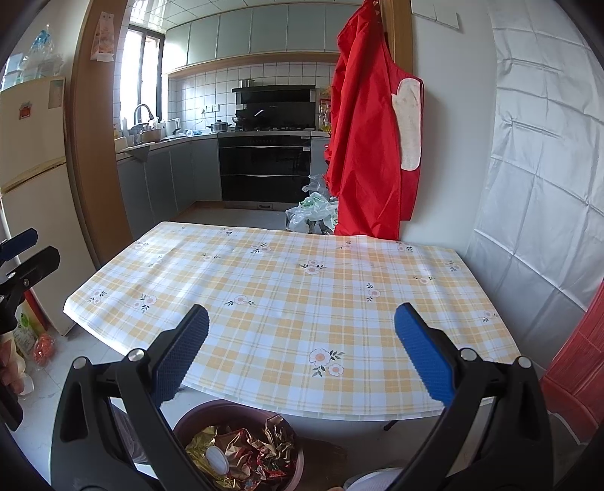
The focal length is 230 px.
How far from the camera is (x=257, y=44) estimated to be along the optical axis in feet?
5.539

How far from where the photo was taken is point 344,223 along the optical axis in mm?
812

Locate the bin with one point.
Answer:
(242, 450)

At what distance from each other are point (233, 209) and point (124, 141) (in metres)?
1.296

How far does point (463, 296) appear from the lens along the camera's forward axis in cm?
51.5

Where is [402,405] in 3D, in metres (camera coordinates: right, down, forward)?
(0.164, 0.270, 0.287)

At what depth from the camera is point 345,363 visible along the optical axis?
37.3 cm

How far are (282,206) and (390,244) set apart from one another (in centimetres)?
164.7

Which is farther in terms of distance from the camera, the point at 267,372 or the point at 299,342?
the point at 299,342

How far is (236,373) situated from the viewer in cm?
34.6

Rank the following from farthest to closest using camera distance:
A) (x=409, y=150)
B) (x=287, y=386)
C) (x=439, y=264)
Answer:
1. (x=439, y=264)
2. (x=409, y=150)
3. (x=287, y=386)

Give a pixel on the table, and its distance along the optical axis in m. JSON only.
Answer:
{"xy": [295, 295], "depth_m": 0.537}

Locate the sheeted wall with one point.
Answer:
(536, 159)

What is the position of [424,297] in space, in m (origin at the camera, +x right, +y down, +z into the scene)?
(0.311, 0.141, 0.524)

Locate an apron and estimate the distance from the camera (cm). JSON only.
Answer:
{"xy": [374, 136], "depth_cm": 61.9}

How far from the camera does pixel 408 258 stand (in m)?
0.687

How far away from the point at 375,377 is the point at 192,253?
61.0 centimetres

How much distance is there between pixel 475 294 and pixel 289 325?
20.63 inches

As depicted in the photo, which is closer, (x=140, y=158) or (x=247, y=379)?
(x=247, y=379)

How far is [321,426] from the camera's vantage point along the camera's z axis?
2.033 feet

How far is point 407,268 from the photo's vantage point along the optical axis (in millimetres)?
635
